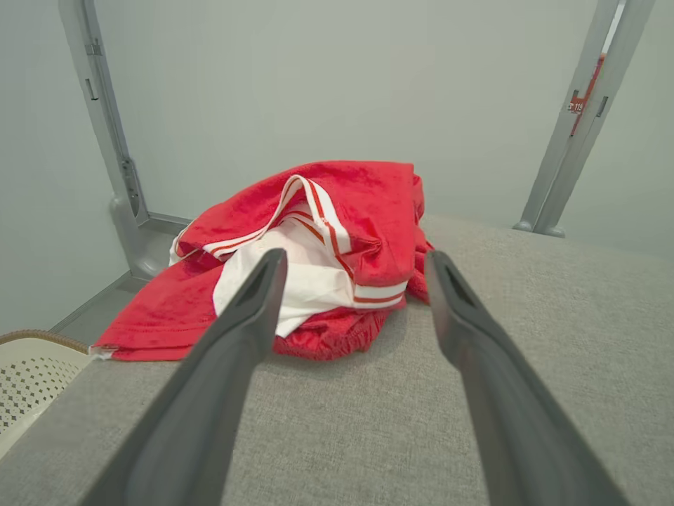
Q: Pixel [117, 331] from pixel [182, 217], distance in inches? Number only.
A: 30.6
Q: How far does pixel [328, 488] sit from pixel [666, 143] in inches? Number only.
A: 30.0
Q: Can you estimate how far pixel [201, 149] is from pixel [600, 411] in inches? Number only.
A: 34.8
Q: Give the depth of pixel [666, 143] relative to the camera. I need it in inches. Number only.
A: 22.0
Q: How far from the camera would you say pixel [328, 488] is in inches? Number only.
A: 7.4
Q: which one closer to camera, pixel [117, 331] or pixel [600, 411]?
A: pixel [600, 411]
